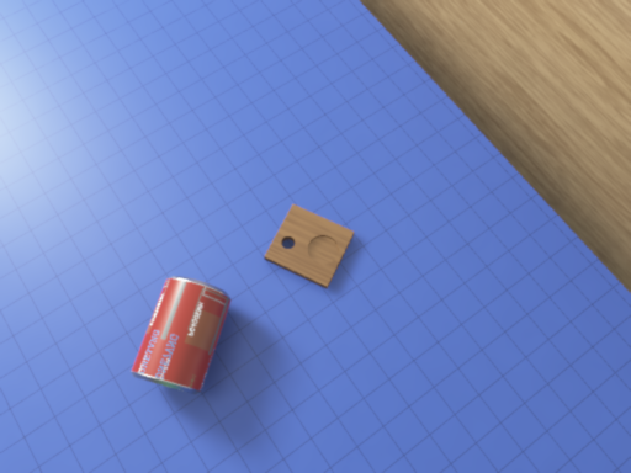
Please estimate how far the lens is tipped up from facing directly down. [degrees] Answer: 20
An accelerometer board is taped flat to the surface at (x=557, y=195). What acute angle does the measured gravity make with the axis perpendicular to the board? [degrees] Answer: 90
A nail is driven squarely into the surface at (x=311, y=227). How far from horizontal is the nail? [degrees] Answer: 90
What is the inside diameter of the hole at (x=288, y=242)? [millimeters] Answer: 16
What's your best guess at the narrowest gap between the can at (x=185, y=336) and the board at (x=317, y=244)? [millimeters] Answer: 65
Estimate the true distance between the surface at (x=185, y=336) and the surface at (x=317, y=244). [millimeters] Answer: 192
